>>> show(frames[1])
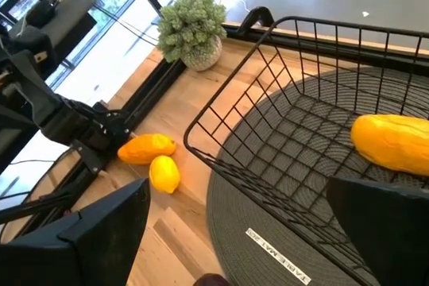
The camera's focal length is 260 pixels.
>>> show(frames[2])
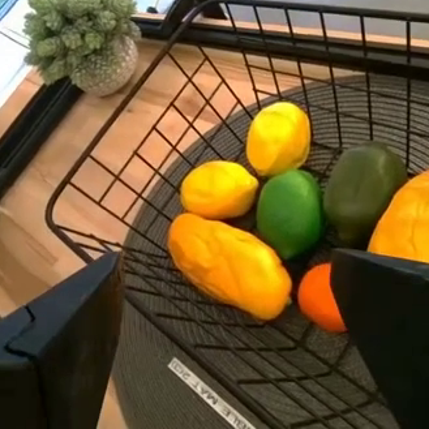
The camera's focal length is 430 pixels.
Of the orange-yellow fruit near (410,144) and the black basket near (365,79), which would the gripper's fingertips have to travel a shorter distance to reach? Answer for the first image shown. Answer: The orange-yellow fruit.
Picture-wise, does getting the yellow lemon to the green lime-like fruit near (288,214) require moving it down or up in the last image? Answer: Down.
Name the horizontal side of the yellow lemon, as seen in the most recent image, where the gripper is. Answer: Left.
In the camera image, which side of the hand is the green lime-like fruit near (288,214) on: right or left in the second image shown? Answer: Right.
